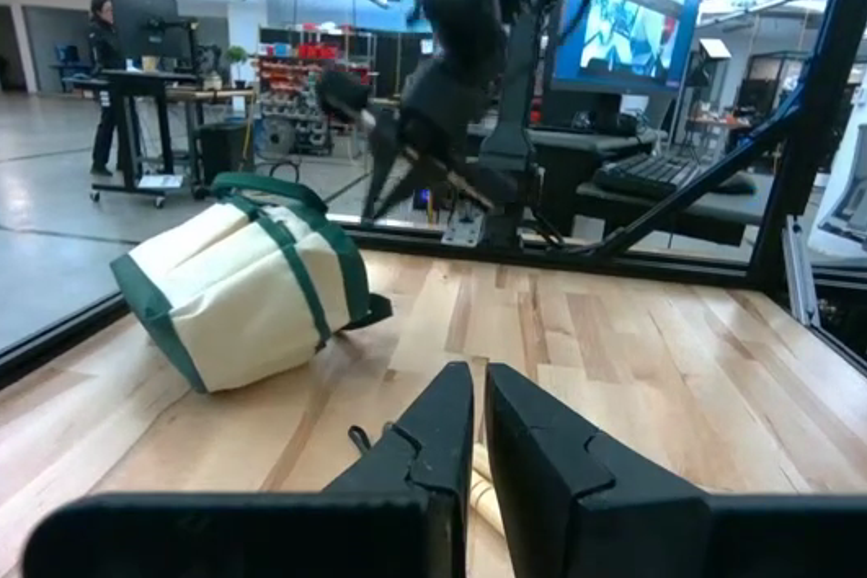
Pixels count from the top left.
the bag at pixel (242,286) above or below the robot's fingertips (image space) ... above
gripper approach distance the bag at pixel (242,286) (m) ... 0.257
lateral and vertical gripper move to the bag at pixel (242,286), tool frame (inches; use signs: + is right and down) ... (-5.7, 2.7)
